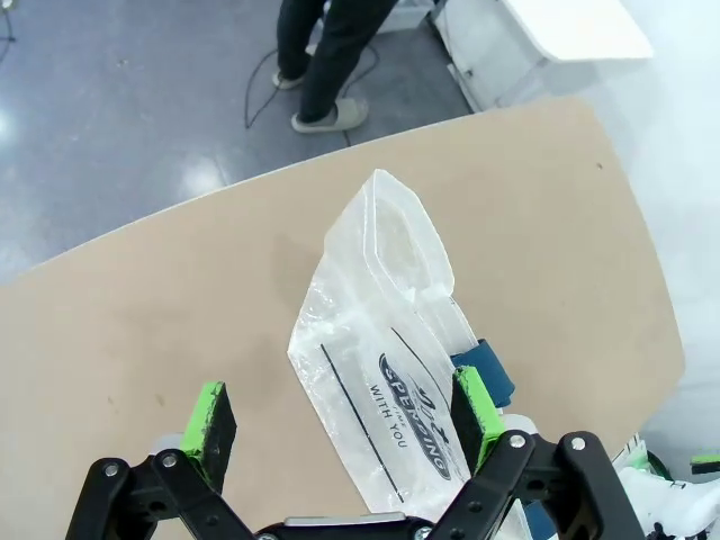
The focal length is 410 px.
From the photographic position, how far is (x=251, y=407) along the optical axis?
40.2 cm

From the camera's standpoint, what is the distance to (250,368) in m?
0.409

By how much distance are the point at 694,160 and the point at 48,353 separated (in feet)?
4.909

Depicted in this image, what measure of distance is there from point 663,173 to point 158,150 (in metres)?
1.706

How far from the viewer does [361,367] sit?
44.0 centimetres

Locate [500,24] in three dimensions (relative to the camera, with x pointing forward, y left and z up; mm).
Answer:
(1364, -568, 1018)

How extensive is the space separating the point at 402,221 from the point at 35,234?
57.77 inches

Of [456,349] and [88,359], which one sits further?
[88,359]

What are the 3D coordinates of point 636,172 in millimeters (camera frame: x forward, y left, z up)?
(1102, -913, 341)

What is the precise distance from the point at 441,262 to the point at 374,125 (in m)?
1.428

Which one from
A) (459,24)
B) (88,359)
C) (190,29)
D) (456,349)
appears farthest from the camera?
(459,24)

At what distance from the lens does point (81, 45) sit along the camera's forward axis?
1257mm

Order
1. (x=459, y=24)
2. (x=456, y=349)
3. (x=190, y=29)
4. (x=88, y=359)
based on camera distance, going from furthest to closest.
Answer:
1. (x=459, y=24)
2. (x=190, y=29)
3. (x=88, y=359)
4. (x=456, y=349)

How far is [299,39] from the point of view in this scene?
121.6 centimetres

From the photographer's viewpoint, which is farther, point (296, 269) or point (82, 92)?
point (82, 92)

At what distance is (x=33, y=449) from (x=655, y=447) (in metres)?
1.919

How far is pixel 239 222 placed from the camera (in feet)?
1.413

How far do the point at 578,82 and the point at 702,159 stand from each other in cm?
52.1

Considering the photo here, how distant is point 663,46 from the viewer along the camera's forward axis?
809 mm

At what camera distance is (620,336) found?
0.562 m

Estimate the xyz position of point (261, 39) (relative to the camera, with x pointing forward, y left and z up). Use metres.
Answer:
(1.485, 0.412, 0.992)

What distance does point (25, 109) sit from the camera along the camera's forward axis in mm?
1150
